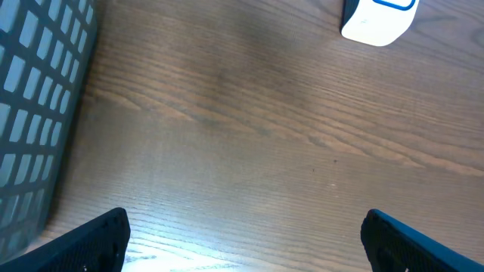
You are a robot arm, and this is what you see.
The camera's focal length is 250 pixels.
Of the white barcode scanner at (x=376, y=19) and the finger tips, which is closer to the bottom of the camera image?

The finger tips are nearer the bottom of the camera image than the white barcode scanner at (x=376, y=19).

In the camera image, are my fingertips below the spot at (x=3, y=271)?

No.

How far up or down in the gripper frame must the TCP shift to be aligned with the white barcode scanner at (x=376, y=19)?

It's 70mm up in the gripper's frame.

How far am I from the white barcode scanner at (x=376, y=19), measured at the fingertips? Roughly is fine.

Around 386mm to the white barcode scanner at (x=376, y=19).

